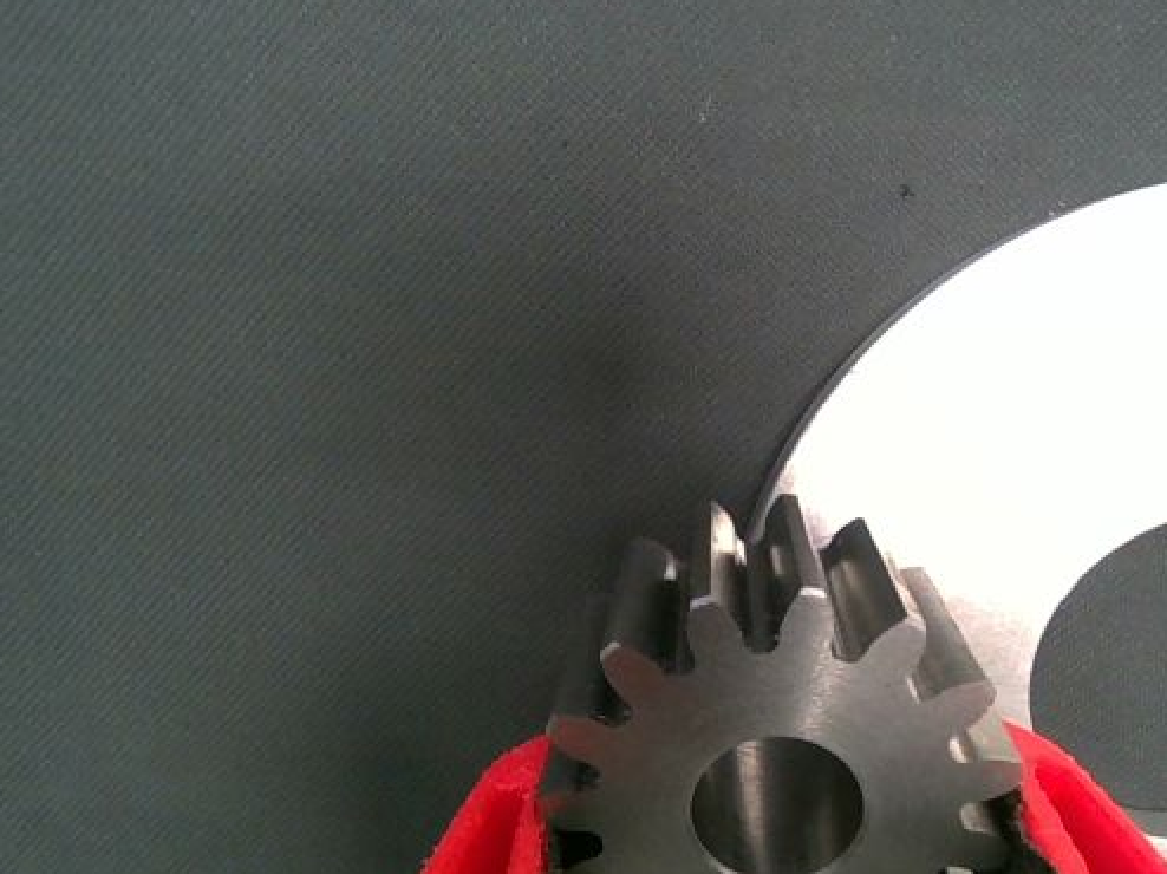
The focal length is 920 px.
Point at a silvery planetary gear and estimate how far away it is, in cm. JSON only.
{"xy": [776, 804], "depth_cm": 8.8}
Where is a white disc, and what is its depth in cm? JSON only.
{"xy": [1104, 400], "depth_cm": 11.9}
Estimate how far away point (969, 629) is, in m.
0.129
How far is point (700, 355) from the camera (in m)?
0.125
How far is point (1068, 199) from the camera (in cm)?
11.8
